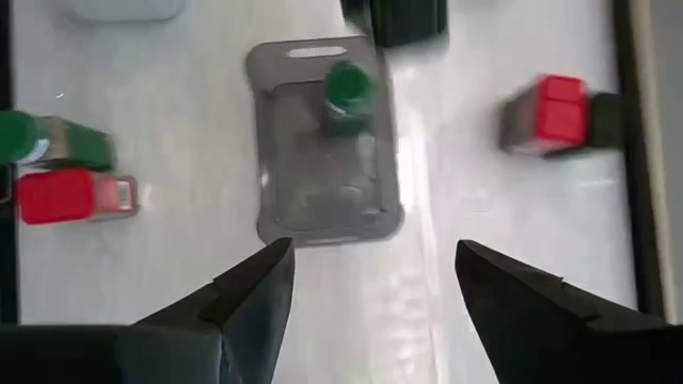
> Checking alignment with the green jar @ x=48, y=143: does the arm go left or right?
Hmm, left.
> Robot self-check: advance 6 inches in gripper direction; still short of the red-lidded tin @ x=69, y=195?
yes
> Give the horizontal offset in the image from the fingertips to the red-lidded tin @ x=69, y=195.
10.3 inches left to line up with the red-lidded tin @ x=69, y=195.
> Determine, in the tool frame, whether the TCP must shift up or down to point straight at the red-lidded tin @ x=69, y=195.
For pointing at the red-lidded tin @ x=69, y=195, the required vertical shift in the gripper frame is down.
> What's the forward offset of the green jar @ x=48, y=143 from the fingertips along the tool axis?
8.0 inches forward.
